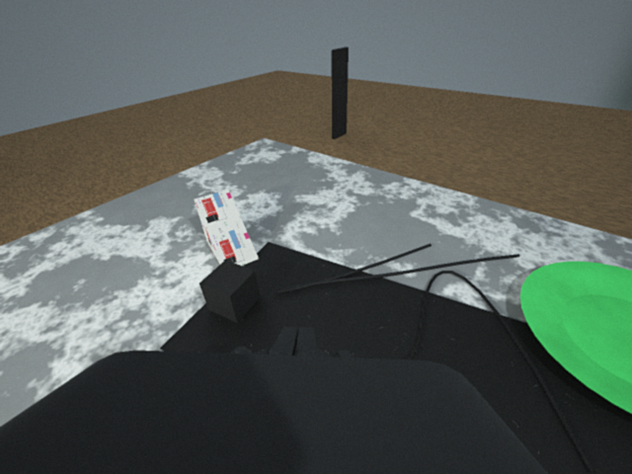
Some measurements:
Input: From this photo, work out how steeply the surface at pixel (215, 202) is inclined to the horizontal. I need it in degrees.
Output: 41°
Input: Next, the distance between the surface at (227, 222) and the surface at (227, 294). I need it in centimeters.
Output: 15.9cm
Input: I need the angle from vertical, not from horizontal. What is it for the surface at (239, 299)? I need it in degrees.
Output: 0°
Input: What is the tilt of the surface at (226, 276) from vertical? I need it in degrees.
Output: 90°
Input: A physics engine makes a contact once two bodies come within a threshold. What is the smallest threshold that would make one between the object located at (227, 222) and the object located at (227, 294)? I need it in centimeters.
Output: 3.3cm
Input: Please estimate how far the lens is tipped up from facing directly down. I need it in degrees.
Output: 53°
